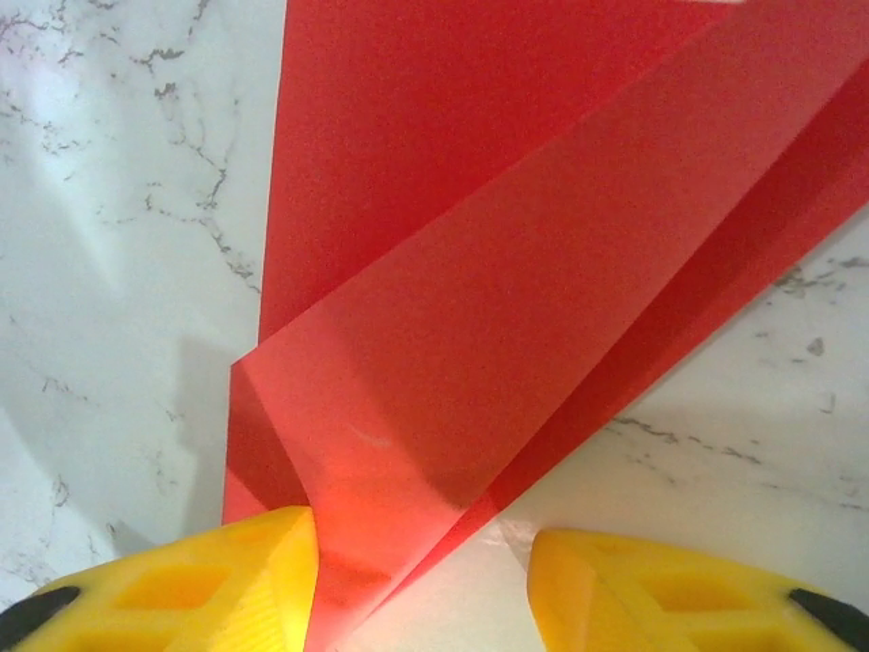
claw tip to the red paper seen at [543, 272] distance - 5 centimeters
